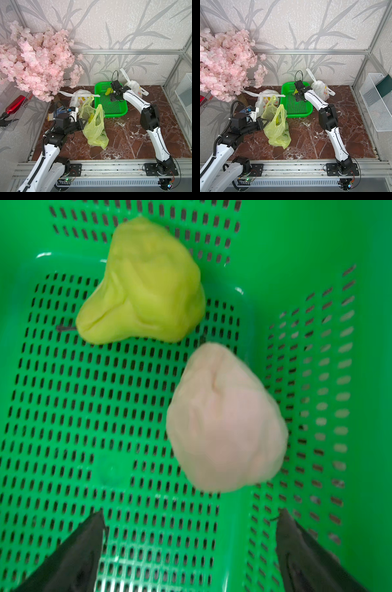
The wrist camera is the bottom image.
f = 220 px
Prompt: From the fingertips, how far forward (along the gripper axis) is the green pear located at <146, 285> (meters)? Round it.
Response: 0.08 m

Prompt: I need to center on the cream-white pear located at <224, 417>. Shift left or right?
Response: right

Prompt: How far must the jaws travel forward to reach the level of the cream-white pear located at <224, 417> (meters)? Round it.
Response: 0.04 m

Prompt: Looking at the image, is the green pear located at <146, 285> situated on the gripper's left or right?
Response: left

